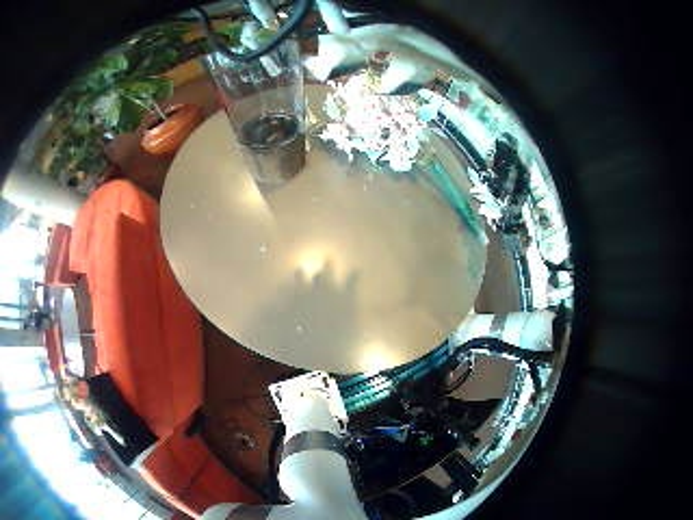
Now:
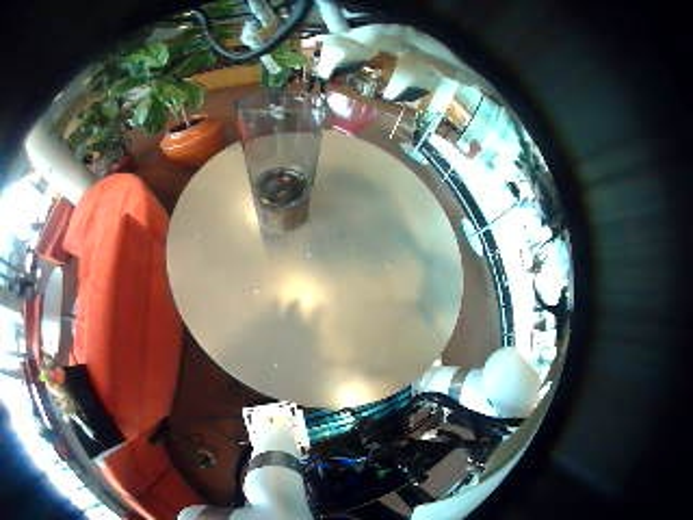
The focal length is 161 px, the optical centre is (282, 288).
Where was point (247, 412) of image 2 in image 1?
[276, 389]
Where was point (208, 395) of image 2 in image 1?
[237, 377]
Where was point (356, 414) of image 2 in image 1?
[393, 377]
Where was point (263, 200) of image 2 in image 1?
[253, 145]
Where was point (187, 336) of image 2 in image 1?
[206, 323]
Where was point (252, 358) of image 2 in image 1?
[272, 328]
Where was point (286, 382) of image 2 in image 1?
[315, 349]
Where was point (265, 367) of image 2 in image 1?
[288, 335]
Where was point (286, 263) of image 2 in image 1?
[294, 215]
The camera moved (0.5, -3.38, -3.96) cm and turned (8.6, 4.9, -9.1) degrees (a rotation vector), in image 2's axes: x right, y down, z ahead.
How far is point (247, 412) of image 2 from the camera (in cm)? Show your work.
In image 1: (276, 389)
Lens distortion: too large to triangulate
Depth by eye ~ 31.2 cm
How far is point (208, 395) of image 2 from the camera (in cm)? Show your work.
In image 1: (237, 377)
Lens distortion: too large to triangulate
Depth by eye ~ 92.5 cm
